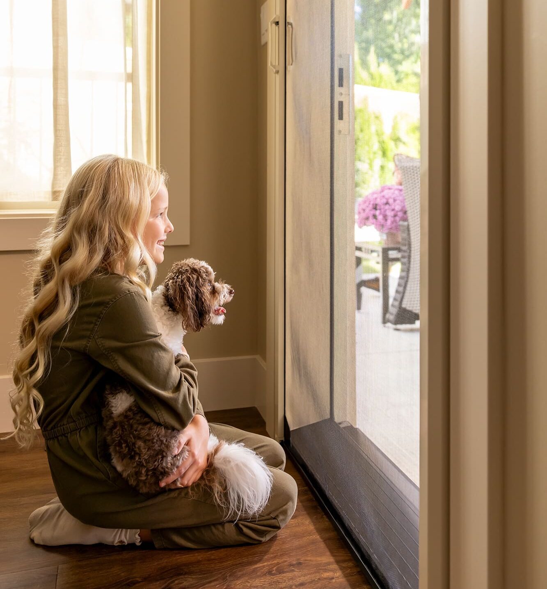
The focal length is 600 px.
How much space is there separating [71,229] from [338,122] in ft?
2.33

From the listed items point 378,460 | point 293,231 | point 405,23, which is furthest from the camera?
point 293,231

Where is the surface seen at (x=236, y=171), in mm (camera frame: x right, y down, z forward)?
(-154, -519, 2520)

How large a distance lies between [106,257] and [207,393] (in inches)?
49.2

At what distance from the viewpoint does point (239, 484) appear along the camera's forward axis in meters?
1.47

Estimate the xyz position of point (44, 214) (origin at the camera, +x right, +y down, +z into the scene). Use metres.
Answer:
(-0.89, -0.31, 2.32)

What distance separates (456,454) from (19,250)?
1.94 meters

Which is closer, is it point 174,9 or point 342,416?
point 342,416

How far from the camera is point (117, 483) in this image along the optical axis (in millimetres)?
1463

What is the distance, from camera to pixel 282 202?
6.96 feet

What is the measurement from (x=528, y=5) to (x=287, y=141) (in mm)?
1336

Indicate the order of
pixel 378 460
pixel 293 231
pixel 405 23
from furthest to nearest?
pixel 293 231, pixel 378 460, pixel 405 23

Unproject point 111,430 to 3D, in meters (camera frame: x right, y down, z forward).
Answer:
(-0.38, 0.32, 1.41)

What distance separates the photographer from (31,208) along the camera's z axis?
2.35 m

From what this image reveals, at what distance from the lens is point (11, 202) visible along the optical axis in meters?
2.33

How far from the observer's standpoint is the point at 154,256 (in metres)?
1.60

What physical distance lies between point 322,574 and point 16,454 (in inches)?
50.4

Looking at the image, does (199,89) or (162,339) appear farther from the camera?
(199,89)

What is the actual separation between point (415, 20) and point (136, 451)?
1077mm

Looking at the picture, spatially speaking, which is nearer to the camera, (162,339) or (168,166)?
(162,339)

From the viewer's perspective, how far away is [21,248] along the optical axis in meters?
2.31

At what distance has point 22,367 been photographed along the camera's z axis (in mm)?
1392

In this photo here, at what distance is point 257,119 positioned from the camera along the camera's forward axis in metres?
2.51
